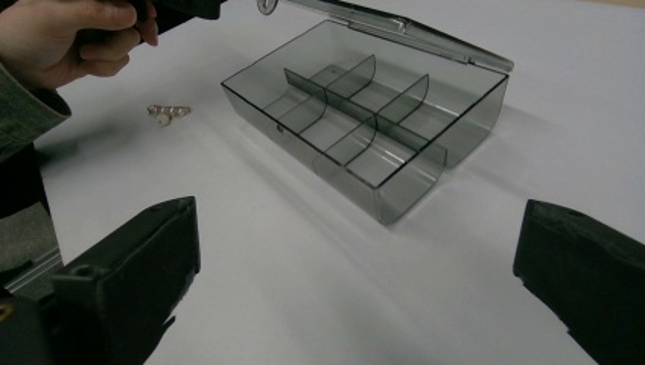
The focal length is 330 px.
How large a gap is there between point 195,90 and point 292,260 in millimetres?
260

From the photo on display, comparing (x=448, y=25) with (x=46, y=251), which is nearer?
(x=448, y=25)

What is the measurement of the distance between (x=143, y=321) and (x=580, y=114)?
0.284 meters

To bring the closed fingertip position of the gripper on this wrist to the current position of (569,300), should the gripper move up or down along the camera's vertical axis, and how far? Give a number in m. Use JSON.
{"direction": "down", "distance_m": 0.019}

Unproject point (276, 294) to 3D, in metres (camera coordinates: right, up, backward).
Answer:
(-0.027, -0.066, -0.196)

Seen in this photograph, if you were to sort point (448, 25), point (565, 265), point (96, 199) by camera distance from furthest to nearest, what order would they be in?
point (448, 25)
point (96, 199)
point (565, 265)

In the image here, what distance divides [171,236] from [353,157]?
18.9 cm

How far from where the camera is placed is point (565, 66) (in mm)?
268

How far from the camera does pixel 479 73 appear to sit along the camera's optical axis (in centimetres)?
22.1

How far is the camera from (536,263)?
0.079 meters

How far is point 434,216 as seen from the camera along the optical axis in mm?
206

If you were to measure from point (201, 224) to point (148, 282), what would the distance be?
0.186 m

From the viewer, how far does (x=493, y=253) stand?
183 mm

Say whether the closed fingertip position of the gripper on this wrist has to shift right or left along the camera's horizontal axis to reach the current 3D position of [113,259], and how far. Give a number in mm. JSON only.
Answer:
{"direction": "left", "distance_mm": 46}

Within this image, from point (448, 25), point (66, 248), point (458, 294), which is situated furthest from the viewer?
point (448, 25)

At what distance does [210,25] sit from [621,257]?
1.808 ft

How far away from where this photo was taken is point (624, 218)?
0.587ft

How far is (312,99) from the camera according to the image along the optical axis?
0.299 meters

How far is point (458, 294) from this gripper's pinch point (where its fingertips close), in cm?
10.2

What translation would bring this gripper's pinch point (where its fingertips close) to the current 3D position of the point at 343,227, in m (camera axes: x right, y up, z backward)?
(0.005, -0.023, -0.103)

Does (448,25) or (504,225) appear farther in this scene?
(448,25)

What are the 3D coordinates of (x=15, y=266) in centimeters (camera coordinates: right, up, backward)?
(-108.1, -29.9, -116.2)

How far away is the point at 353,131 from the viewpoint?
268 millimetres

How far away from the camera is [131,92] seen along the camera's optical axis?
0.409 m

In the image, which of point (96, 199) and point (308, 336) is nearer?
point (308, 336)

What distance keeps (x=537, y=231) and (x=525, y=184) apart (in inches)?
5.89

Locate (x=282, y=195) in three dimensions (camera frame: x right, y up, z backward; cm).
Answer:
(-2.9, -1.0, -24.5)
